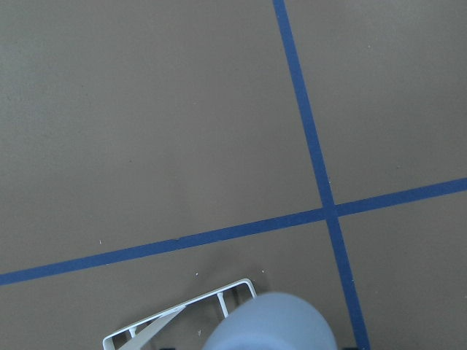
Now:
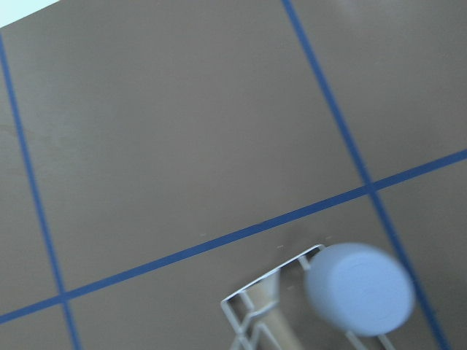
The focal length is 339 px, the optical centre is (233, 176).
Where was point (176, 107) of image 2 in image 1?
[96, 68]
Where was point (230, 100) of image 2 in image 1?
[167, 68]
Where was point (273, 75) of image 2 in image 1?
[229, 43]
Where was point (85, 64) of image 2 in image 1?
out of view
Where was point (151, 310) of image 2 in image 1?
[17, 334]
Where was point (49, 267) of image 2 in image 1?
out of view
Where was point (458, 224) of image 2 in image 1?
[442, 278]
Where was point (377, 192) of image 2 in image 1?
[339, 218]
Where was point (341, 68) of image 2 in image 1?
[317, 47]
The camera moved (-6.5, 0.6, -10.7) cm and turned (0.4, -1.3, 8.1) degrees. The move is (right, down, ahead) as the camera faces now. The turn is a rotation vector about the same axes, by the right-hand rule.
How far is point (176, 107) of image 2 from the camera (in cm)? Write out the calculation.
In image 1: (96, 68)
Lens distortion: small
Without the rotation = (96, 68) rotated by (-0.4, 1.3, -8.1) degrees = (92, 91)
Shift in x = 92 - 176 = -84 px
Pixels from centre = 92 - 233 = -141 px
Depth = (focal length * move right - pixels from centre * move ahead) / shift = (339 * (-6.5) - (-141) * (-10.7)) / (-84) = (-2203.5 - 1508.7) / (-84) = -3712.2 / (-84) = 44.2 cm
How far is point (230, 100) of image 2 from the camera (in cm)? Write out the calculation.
In image 1: (167, 68)
Lens distortion: small
Without the rotation = (167, 68) rotated by (-0.4, 1.3, -8.1) degrees = (161, 81)
Shift in x = 161 - 230 = -69 px
Pixels from centre = 161 - 233 = -72 px
Depth = (focal length * move right - pixels from centre * move ahead) / shift = (339 * (-6.5) - (-72) * (-10.7)) / (-69) = (-2203.5 - 770.4) / (-69) = -2973.9 / (-69) = 43.1 cm
